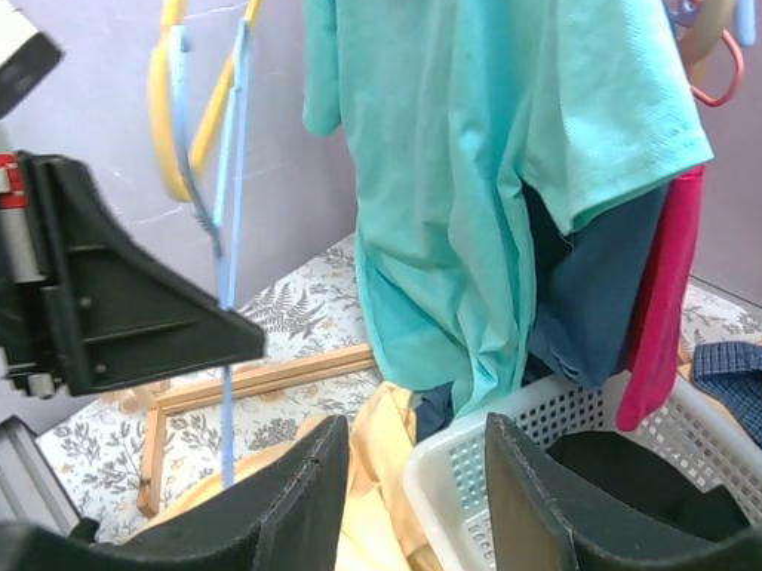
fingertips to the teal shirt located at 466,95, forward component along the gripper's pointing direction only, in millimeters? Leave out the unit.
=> 293
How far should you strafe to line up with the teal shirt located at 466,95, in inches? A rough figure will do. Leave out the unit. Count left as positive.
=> -1
